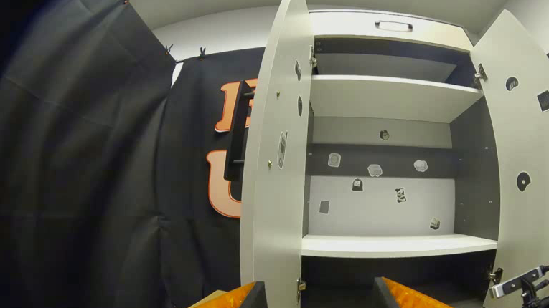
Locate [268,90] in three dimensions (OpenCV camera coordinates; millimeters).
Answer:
(-10, -85, 263)

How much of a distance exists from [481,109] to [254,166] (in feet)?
2.309

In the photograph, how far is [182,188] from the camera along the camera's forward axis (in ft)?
3.470

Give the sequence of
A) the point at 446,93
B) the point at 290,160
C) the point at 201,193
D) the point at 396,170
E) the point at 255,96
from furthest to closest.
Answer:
the point at 201,193
the point at 396,170
the point at 446,93
the point at 290,160
the point at 255,96

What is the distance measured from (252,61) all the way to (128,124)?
74.8 cm

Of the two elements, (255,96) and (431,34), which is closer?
(255,96)

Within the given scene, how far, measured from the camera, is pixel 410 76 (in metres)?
0.801

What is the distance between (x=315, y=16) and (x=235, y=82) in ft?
1.980

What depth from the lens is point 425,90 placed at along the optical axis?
562 millimetres

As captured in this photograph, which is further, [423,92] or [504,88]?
[423,92]

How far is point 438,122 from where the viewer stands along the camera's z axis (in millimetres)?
763

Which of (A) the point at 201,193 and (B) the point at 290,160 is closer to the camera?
(B) the point at 290,160

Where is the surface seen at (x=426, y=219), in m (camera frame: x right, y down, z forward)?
(0.556, 0.268, 0.679)

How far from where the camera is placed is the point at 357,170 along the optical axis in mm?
799

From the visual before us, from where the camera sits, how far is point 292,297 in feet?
1.123

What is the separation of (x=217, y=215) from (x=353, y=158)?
0.666 m

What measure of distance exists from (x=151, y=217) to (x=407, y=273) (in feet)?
3.513

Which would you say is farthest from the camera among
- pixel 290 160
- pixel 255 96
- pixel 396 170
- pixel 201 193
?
pixel 201 193

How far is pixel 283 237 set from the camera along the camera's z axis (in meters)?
0.314

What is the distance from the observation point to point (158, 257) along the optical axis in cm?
86.8

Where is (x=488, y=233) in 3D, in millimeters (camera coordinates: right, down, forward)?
(572, 231, 383)

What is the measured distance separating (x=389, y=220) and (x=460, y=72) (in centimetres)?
70.1

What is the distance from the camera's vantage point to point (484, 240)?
1.231ft
